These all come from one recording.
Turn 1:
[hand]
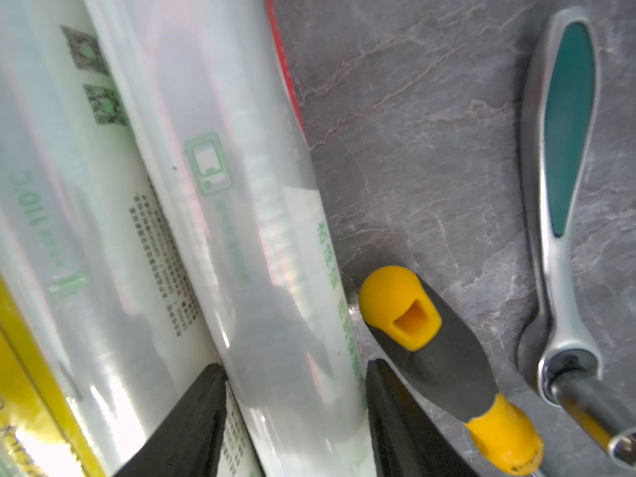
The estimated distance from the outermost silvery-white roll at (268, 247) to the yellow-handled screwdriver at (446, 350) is 2.9 inches.
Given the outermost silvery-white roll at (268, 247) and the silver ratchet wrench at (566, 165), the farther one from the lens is the silver ratchet wrench.
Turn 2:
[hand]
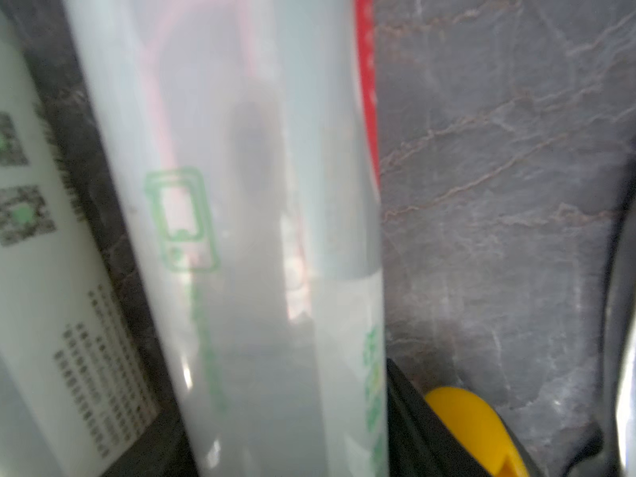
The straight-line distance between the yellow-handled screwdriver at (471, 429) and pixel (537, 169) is 2.9 inches.
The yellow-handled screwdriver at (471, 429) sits 3.3 inches from the camera.
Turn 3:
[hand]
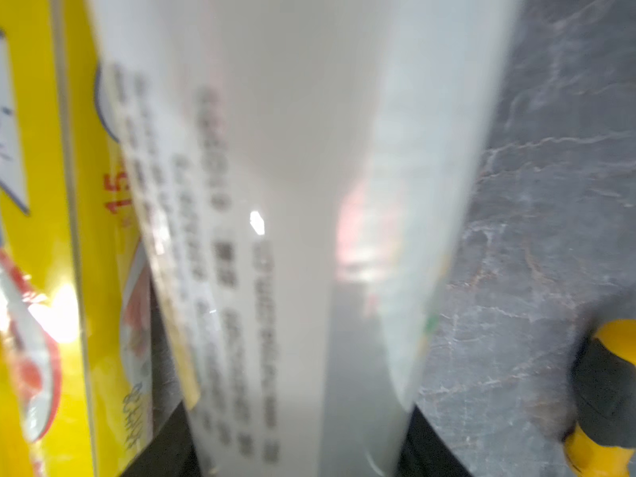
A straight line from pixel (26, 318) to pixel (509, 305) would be 7.6 inches long.
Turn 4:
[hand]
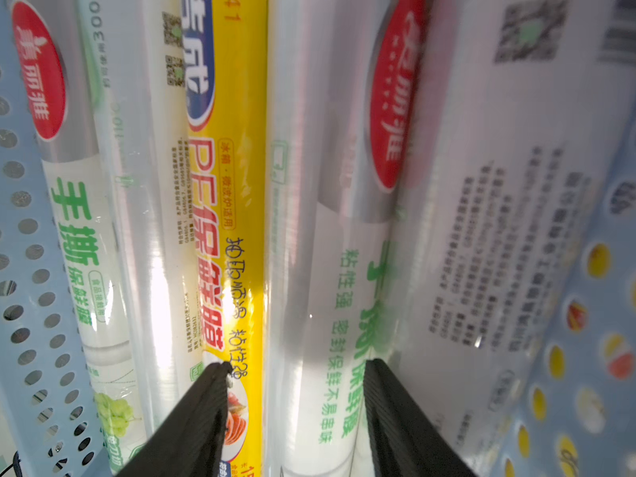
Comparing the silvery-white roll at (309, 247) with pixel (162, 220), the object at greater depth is pixel (162, 220).
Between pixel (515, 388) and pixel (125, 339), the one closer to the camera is pixel (515, 388).
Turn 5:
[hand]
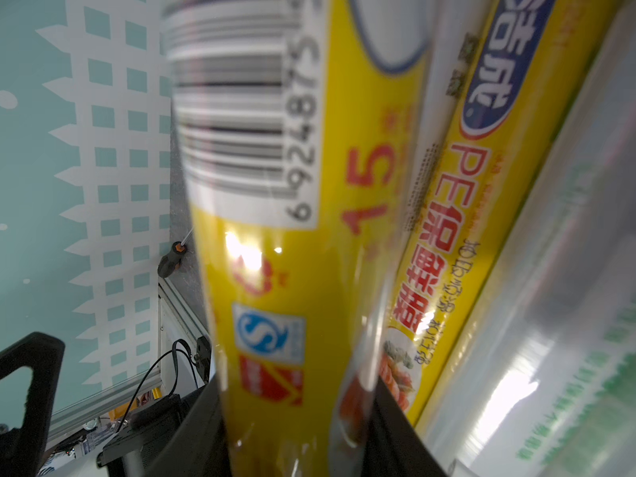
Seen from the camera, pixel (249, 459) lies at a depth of 2.4 inches.
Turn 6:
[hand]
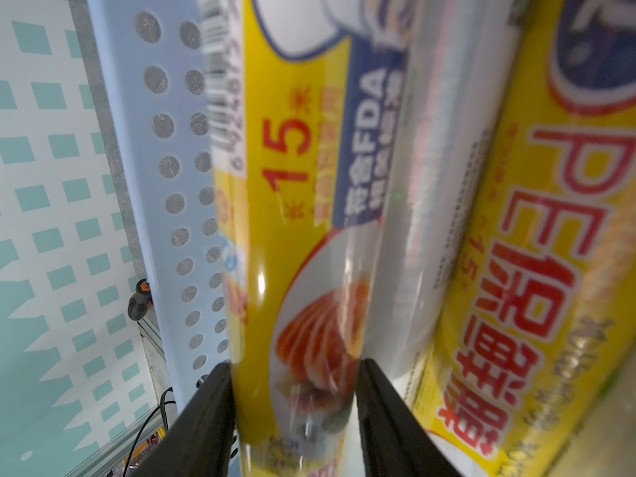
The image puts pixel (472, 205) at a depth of 3.1 inches.
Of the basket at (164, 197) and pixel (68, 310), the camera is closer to the basket at (164, 197).
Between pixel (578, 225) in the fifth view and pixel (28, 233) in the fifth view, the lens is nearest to pixel (578, 225) in the fifth view.
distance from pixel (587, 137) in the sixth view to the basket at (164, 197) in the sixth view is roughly 5.1 inches
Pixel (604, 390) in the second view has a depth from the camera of 4.3 inches.
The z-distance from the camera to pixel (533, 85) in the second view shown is 3.1 inches.
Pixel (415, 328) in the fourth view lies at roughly 3.3 inches from the camera.
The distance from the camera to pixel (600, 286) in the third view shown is 6.0 inches.
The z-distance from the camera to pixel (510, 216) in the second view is 3.5 inches.
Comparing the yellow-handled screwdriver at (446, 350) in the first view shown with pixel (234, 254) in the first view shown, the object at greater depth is the yellow-handled screwdriver at (446, 350) in the first view shown.
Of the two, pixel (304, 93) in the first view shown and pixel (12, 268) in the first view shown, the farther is pixel (304, 93) in the first view shown.
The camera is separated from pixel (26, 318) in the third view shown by 2.6 inches.
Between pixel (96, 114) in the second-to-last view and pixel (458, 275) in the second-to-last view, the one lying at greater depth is pixel (96, 114) in the second-to-last view.
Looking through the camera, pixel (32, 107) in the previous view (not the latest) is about 13.1 inches away.
